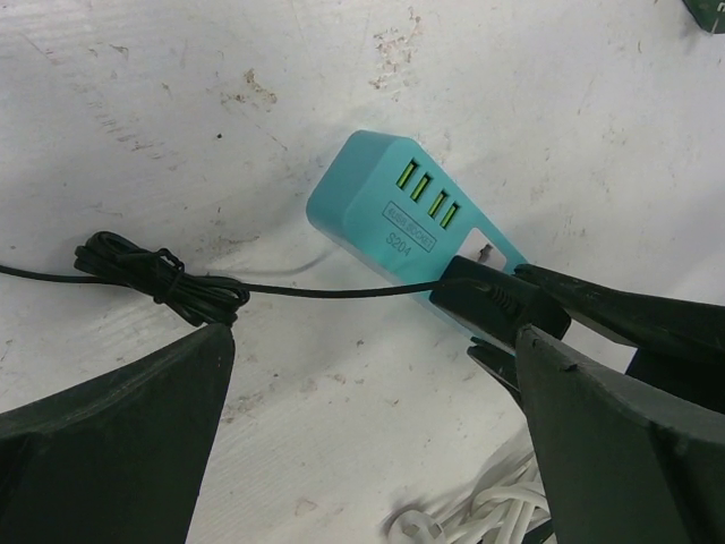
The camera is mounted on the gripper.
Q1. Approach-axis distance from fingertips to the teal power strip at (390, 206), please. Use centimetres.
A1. 6.7 centimetres.

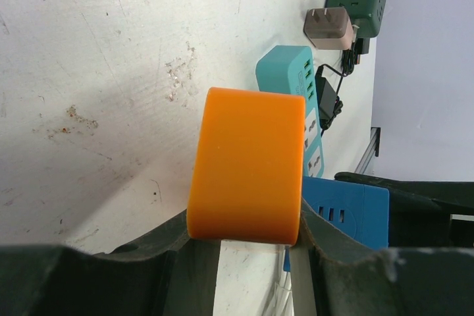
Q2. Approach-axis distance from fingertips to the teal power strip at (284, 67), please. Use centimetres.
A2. 12.1 centimetres.

